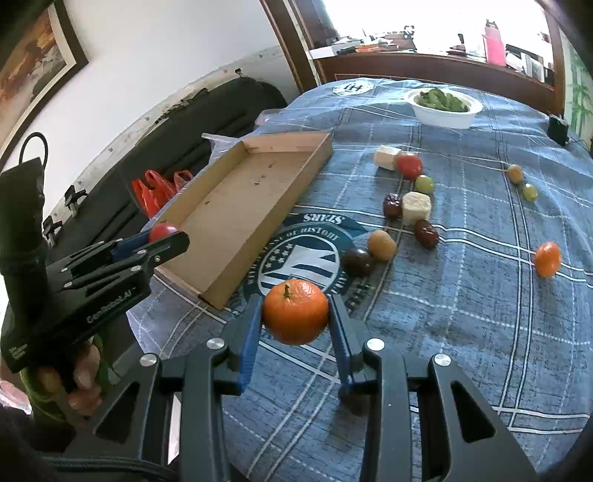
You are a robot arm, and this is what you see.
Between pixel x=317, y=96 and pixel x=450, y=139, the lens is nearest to pixel x=450, y=139.
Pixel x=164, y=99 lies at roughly 1.006 meters from the camera.
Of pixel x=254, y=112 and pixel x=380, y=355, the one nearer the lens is pixel x=380, y=355.
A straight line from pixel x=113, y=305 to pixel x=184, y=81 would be 1.497 meters long.
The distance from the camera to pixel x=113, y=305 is 0.092 meters.
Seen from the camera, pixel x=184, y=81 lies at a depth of 1.013 meters.
